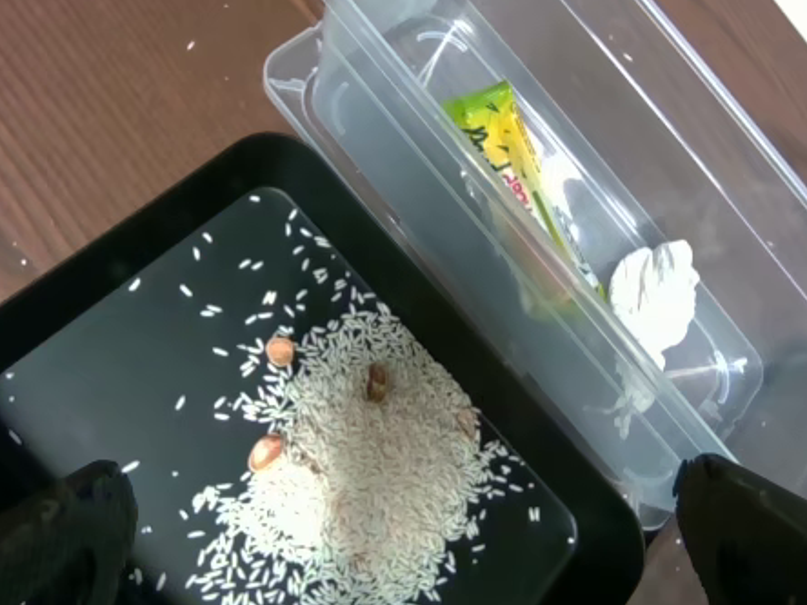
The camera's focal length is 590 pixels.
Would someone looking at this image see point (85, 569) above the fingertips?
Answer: nope
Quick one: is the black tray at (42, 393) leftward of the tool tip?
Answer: yep
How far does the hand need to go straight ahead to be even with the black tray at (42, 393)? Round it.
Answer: 5 in
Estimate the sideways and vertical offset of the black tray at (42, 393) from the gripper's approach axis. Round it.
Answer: left: 6 in, down: 3 in
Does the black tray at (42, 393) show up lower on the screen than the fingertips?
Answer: nope
